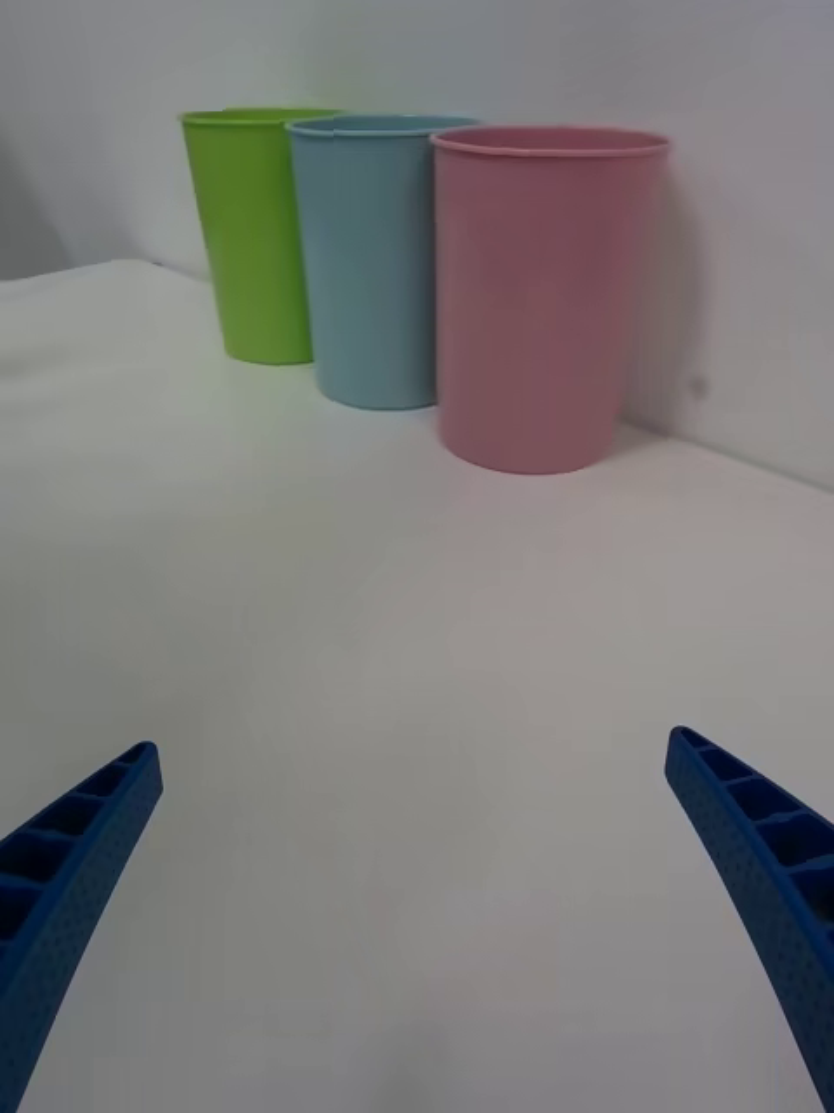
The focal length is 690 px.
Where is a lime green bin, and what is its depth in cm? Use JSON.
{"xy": [258, 233], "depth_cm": 63.7}
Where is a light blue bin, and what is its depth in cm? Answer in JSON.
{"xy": [374, 261], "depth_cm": 54.4}
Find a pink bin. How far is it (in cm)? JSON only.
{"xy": [542, 298], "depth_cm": 44.9}
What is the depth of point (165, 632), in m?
0.39
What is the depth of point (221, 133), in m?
0.59
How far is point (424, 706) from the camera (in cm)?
34.5
